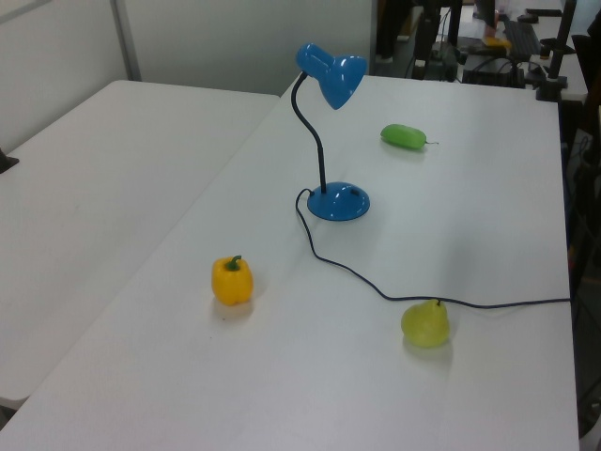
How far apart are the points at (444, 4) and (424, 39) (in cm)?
6.6
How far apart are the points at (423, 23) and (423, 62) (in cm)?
7.0
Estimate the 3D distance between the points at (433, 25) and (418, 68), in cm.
7.9
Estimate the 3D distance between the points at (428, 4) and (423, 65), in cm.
9.7
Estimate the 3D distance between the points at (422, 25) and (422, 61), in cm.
6.5
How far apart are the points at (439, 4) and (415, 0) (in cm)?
4.1
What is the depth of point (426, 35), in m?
0.938
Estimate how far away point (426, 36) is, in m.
0.932
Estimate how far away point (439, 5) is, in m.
0.933
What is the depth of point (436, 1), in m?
0.930
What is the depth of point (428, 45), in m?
0.937
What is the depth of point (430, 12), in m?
0.940
